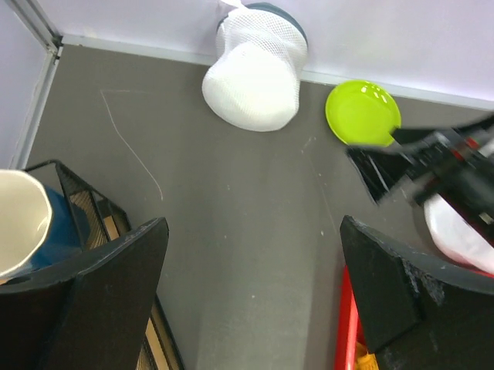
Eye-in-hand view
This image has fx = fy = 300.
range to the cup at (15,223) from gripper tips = 21.7 cm.
